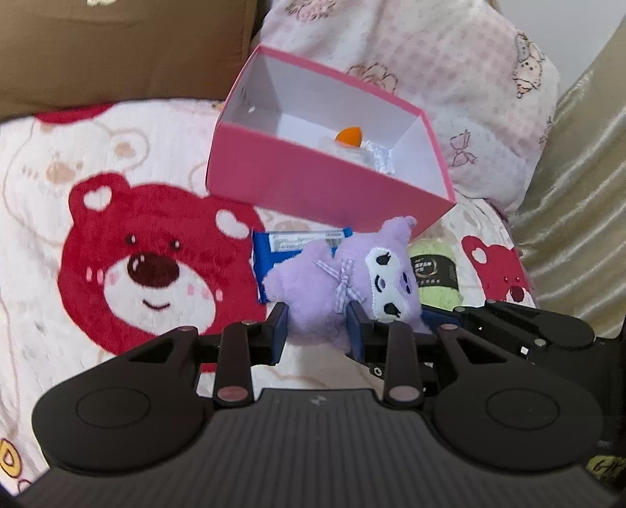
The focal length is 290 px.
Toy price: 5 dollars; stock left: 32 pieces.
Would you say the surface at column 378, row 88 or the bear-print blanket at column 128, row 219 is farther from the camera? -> surface at column 378, row 88
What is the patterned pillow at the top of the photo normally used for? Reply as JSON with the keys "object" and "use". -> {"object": "pillow", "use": "resting the head on while lying down or sleeping"}
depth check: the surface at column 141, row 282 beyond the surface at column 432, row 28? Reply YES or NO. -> NO
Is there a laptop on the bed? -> No, there is no laptop on the bed.
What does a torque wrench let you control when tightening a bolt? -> It lets you control how much turning force is applied to the bolt.
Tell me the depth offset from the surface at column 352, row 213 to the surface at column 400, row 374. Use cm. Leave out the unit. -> -29.1
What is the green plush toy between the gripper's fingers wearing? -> The plush is purple; it wears a bow.
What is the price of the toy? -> The toy's price is 5 dollars.
